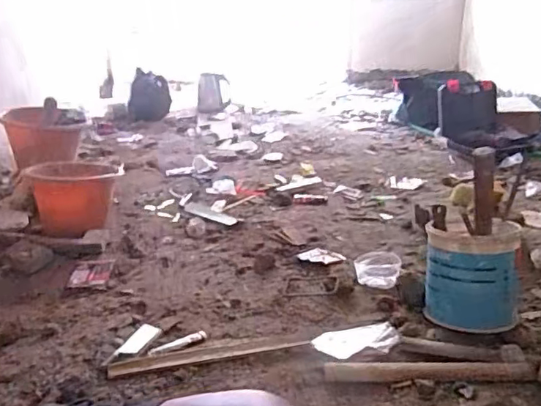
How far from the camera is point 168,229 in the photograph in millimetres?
1511

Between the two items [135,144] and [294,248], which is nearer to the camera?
[294,248]

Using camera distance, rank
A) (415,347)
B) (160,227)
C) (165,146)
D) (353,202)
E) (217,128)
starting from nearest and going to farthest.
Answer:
(415,347) → (160,227) → (353,202) → (165,146) → (217,128)

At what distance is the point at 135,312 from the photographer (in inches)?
43.69

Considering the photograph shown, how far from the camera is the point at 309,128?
2.579 meters

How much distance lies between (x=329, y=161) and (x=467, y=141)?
64.4cm

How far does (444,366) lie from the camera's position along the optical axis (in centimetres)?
92.1

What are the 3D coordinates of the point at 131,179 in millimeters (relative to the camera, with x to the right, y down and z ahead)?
(-500, -83, 1964)

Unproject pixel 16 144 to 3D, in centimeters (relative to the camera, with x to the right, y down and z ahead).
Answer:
(-71.2, -16.5, 153.8)

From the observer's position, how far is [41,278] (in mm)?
1237

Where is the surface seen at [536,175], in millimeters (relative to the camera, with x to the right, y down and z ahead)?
(926, -96, 1862)

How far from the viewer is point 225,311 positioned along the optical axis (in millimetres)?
1108

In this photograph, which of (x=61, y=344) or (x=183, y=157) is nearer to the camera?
(x=61, y=344)

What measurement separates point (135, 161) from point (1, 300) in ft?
3.413

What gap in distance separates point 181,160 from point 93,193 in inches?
28.53

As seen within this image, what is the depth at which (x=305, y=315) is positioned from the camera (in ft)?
3.593

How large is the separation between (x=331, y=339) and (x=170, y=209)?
81.3 centimetres

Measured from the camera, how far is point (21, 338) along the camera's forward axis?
103.4cm

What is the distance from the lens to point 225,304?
44.60 inches

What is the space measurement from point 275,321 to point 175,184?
974mm

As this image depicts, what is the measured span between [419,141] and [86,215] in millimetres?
1470

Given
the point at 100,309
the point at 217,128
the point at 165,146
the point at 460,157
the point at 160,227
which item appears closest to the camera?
the point at 100,309

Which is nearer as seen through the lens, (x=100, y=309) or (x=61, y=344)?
(x=61, y=344)
